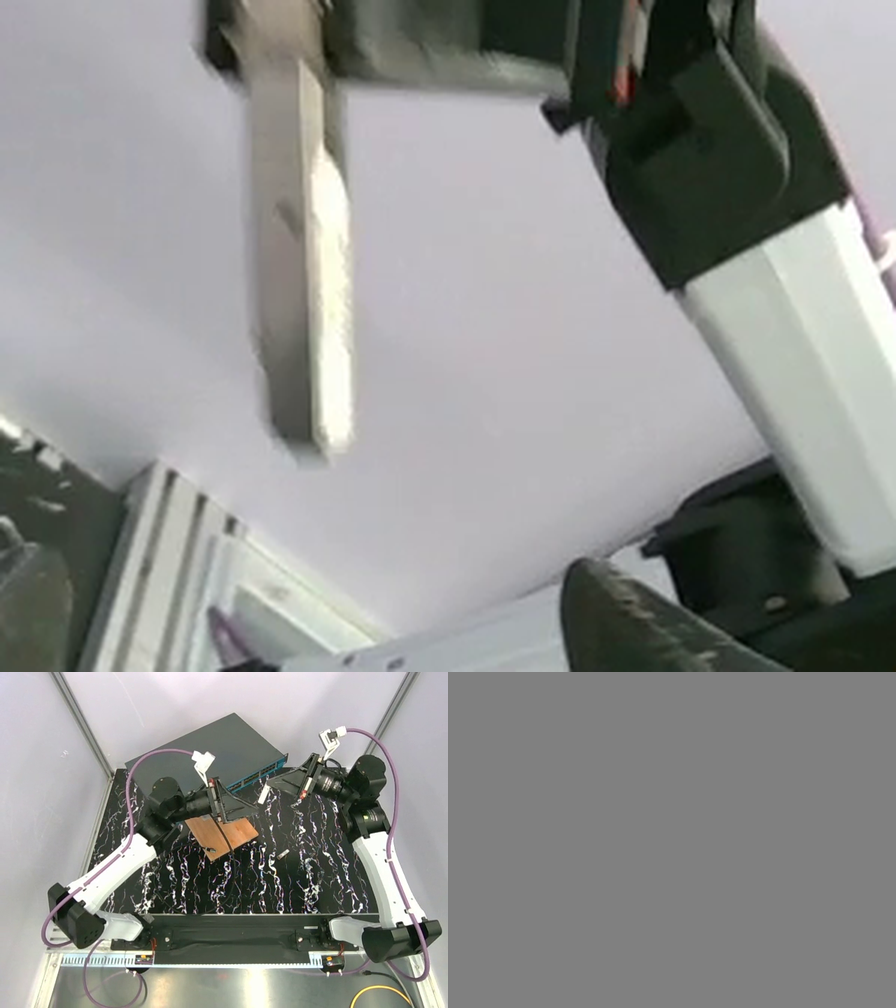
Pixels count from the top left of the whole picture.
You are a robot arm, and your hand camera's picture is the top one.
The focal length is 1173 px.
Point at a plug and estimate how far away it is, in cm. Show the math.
Location: (300, 217)
Edge pixels: (250, 208), (350, 200)
Size in the image = √((350 - 250)² + (208 - 200)²) = 100 px
Physical size ≈ 1.3 cm
Distance = focal length × physical size / size in the image = 1173 × 1.3 / 100 = 15.2 cm
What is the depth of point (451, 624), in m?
0.537
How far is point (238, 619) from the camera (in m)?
0.834
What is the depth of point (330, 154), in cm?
14.8
